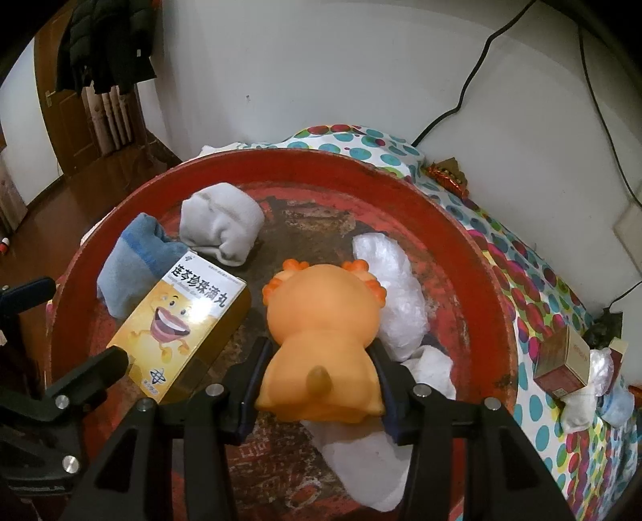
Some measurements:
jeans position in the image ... not in this picture
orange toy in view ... yes
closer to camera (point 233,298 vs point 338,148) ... point 233,298
